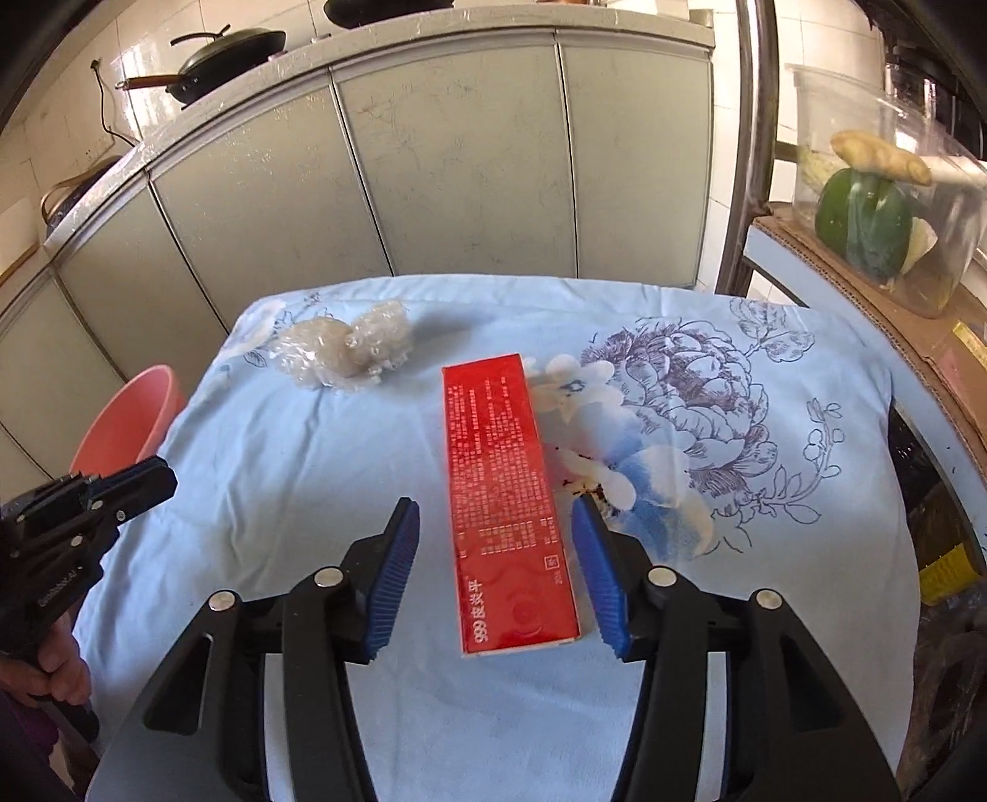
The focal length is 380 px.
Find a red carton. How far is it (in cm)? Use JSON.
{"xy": [512, 575], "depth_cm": 12.4}
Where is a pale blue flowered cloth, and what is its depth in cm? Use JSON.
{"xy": [725, 430], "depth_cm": 17.1}
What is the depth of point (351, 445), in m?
0.20
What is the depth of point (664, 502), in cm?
15.5
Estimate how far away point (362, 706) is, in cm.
11.2
